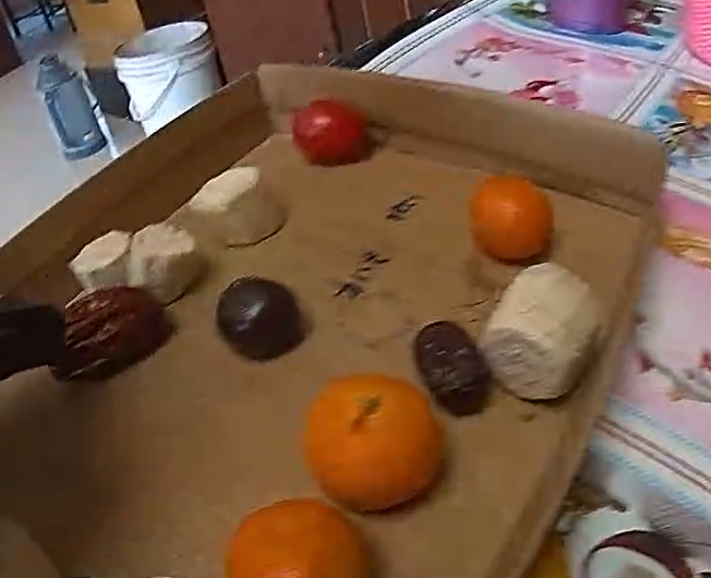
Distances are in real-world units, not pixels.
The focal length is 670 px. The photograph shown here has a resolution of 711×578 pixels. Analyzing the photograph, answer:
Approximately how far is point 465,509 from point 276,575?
0.193ft

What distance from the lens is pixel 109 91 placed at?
227.6cm

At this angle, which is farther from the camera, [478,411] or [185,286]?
[185,286]

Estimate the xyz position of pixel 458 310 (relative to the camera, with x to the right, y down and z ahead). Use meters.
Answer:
(0.035, 0.006, 0.227)

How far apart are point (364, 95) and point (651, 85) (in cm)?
19.0

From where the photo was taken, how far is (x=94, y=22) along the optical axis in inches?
81.90

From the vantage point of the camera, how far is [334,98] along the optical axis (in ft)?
1.047

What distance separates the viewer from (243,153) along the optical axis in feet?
1.098

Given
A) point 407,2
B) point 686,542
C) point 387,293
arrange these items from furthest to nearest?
point 407,2, point 387,293, point 686,542

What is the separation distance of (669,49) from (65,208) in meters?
0.405

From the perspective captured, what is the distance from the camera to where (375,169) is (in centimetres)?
30.4

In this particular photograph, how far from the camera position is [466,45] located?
42.7cm

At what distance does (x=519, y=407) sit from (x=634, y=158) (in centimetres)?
12.4

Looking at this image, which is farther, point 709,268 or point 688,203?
point 688,203

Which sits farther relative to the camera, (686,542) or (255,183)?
(255,183)

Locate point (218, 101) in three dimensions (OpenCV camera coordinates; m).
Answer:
(-0.063, -0.093, 0.315)

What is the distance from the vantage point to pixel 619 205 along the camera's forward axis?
267mm

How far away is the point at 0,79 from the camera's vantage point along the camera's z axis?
318.1 centimetres

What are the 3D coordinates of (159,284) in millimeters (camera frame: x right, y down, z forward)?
(-70, -3, 235)

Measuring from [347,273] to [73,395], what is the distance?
4.23 inches

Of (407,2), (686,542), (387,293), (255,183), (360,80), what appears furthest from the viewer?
(407,2)

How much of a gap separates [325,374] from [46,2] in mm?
4400

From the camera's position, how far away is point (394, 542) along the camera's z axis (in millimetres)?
162
